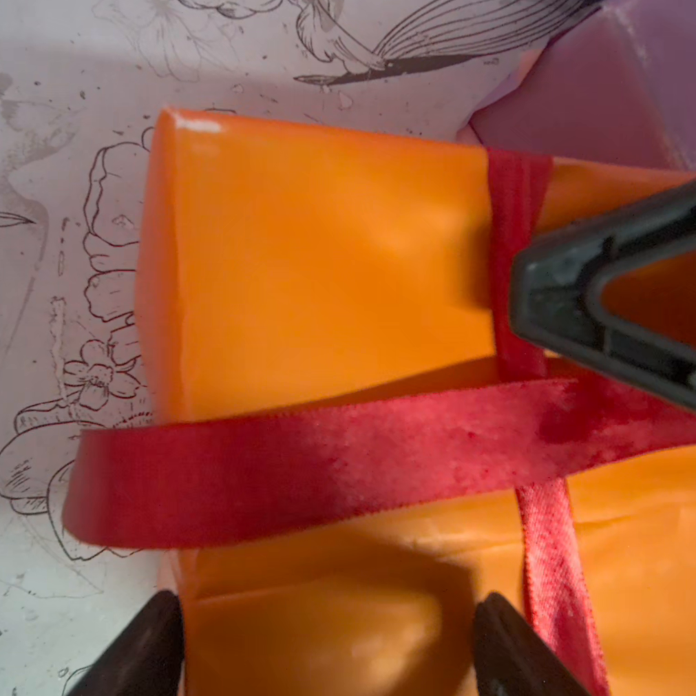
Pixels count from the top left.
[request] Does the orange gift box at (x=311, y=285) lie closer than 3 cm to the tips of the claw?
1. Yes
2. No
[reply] 2
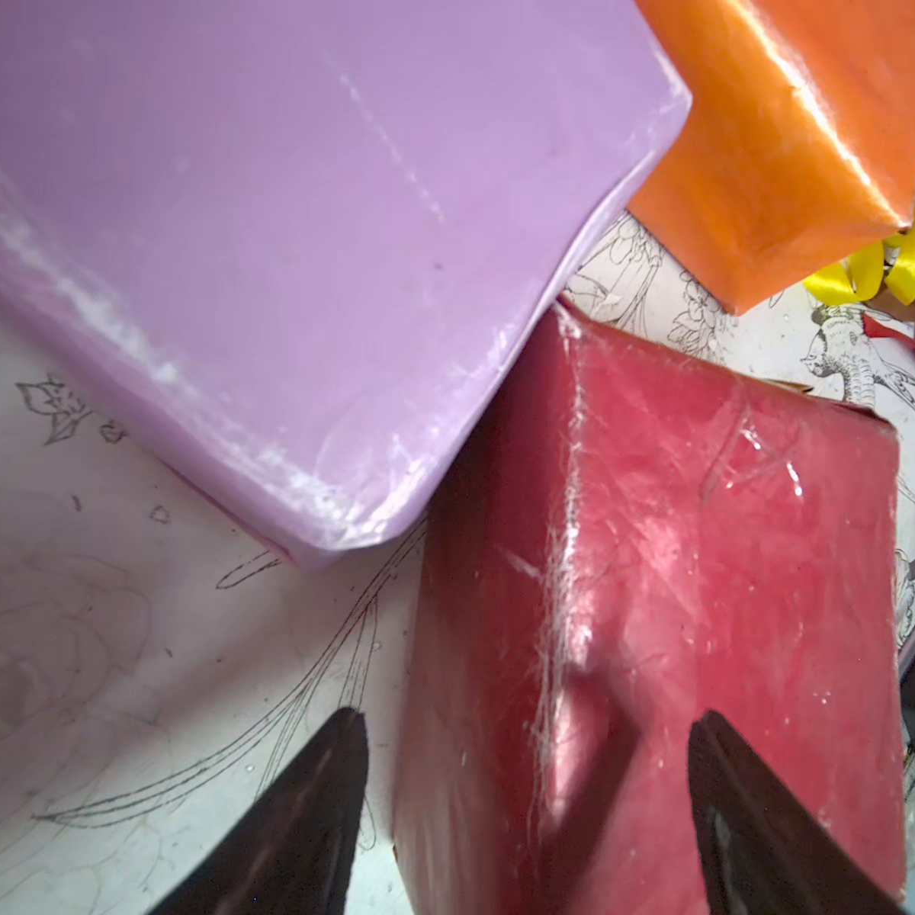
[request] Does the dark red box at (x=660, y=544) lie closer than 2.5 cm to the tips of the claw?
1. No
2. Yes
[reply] 1
